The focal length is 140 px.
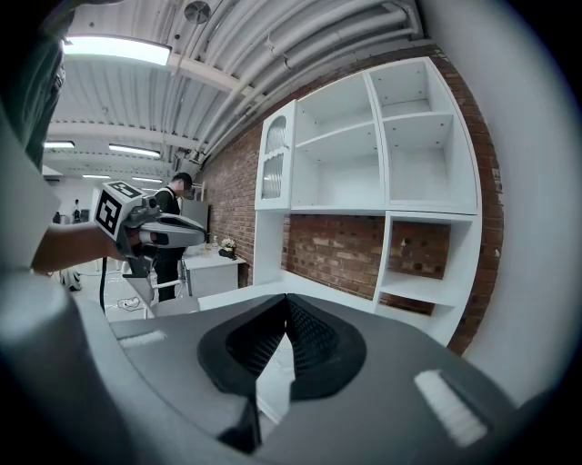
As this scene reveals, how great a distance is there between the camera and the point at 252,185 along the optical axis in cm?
146.6

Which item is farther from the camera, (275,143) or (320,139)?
(275,143)

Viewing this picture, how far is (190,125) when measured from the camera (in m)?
1.89

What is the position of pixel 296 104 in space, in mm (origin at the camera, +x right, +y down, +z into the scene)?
(39, -699, 631)

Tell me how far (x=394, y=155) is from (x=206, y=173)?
3593 millimetres

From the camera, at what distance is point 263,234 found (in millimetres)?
897

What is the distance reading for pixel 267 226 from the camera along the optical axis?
3.018 feet

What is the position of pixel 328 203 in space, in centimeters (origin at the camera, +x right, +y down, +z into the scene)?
(22.9, -13.7, 77.7)

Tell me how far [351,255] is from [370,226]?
0.20 m

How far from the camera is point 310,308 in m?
0.09

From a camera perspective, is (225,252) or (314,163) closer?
(314,163)

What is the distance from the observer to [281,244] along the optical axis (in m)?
1.02

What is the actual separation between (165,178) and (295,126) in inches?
230.22

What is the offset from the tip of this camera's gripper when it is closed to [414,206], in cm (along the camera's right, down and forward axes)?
(37.0, -11.3, 21.1)

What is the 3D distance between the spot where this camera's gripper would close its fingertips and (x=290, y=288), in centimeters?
85.2

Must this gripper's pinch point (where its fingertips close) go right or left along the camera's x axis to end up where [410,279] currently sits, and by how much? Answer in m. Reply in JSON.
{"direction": "right", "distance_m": 0.484}

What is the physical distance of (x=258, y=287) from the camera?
0.85 m

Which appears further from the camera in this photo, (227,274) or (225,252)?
(225,252)

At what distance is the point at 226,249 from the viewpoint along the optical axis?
1.63 metres

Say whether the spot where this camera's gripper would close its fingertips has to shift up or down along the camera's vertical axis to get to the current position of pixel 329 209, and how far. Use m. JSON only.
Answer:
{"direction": "up", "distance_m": 0.124}

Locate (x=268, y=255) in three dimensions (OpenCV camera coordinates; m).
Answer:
(-0.143, 0.198, 0.940)

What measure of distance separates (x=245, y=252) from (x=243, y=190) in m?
0.76

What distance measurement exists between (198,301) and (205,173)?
3427 mm

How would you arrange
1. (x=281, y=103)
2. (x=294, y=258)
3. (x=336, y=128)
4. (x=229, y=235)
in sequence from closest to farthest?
(x=336, y=128)
(x=294, y=258)
(x=281, y=103)
(x=229, y=235)

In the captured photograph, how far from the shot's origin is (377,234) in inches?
25.61

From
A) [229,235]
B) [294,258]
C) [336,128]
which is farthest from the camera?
[229,235]

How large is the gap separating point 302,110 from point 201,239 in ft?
2.90
